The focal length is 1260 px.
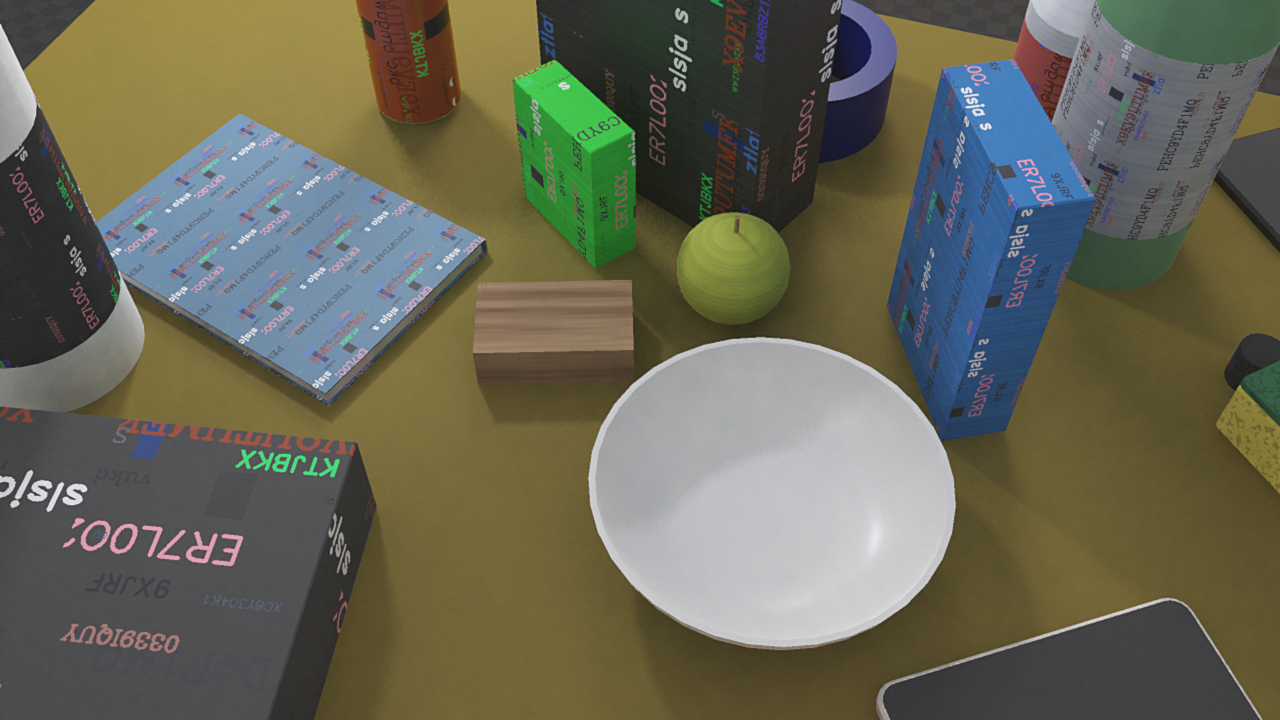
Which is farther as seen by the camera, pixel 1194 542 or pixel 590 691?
pixel 1194 542

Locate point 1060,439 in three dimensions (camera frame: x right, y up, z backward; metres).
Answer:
(0.212, -0.040, -0.635)

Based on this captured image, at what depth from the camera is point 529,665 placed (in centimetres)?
55.9

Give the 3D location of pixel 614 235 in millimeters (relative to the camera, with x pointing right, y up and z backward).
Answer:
(-14, 69, -697)

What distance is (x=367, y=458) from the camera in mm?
628

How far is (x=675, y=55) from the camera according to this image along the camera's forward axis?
2.114 ft

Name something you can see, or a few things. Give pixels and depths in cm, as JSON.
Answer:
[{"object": "block", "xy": [554, 332], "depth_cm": 64.5}, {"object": "book", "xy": [286, 255], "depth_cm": 69.9}]

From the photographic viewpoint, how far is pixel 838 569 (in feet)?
1.92

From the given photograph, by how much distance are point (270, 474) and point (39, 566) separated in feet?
0.33

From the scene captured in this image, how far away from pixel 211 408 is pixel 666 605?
10.65 inches

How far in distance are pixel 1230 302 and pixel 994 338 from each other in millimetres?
203

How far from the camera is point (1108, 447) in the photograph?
63.2 centimetres

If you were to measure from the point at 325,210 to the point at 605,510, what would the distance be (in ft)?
0.88

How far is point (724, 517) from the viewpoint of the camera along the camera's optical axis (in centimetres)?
60.2

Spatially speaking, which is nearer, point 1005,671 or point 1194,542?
point 1005,671

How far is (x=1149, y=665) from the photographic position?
550 millimetres

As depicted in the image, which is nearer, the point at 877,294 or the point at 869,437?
the point at 869,437

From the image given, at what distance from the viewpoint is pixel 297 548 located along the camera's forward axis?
532mm
